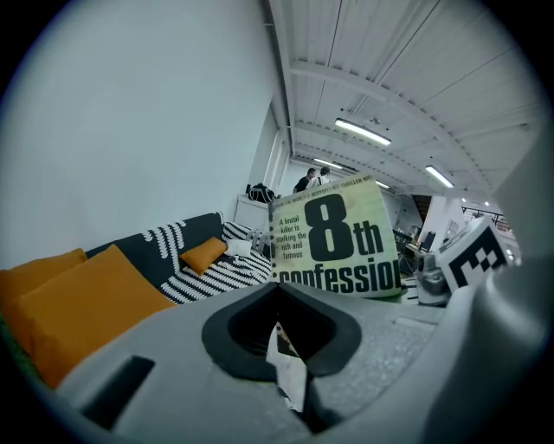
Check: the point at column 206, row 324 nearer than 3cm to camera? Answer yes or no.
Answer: no
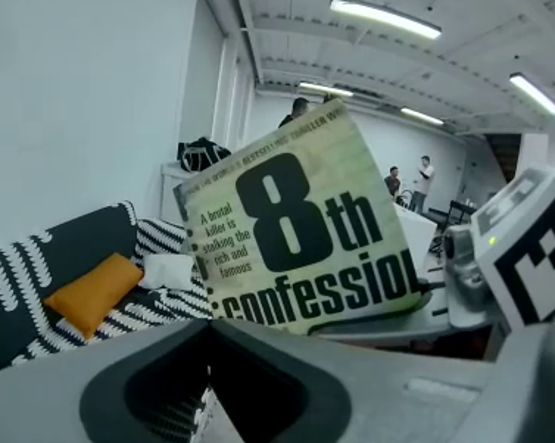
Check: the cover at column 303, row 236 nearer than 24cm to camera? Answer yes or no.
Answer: yes
